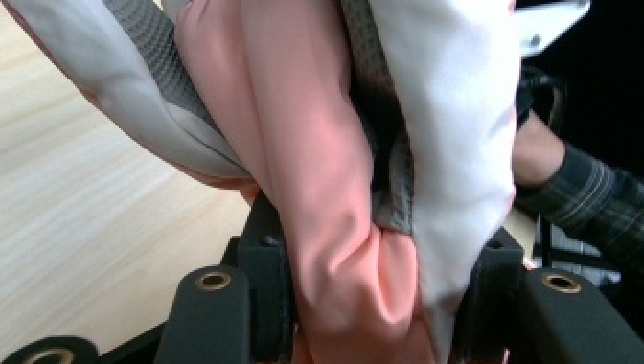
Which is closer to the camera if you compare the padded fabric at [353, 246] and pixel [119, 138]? The padded fabric at [353, 246]
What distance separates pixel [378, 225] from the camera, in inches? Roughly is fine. Approx. 3 in
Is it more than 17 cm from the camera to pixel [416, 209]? Nope
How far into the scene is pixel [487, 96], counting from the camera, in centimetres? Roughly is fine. Approx. 6 cm
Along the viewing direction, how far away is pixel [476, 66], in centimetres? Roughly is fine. Approx. 6 cm
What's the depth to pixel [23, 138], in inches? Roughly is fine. Approx. 9 in
